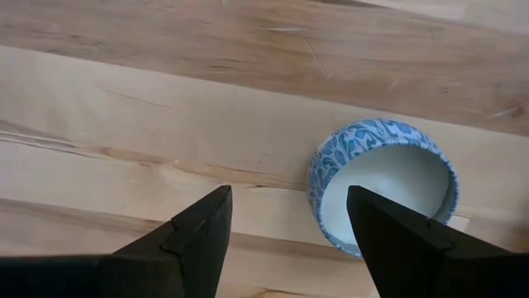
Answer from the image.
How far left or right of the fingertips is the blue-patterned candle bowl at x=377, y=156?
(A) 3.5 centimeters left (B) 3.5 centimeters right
B
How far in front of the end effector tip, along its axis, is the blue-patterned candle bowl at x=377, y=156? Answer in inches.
0.4 inches
